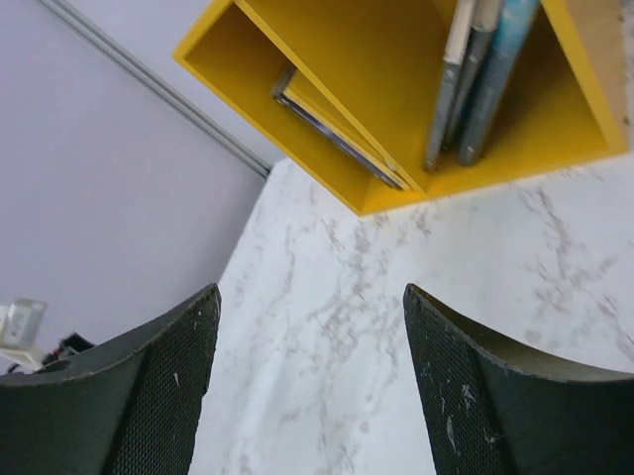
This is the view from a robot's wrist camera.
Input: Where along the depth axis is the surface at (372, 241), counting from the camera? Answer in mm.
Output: 559 mm
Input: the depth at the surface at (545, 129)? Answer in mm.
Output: 429 mm
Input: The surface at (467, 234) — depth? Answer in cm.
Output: 44.7 cm
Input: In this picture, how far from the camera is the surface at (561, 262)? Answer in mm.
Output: 353 mm
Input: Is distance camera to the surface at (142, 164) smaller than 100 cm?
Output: Yes
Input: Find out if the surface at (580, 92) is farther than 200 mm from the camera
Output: Yes
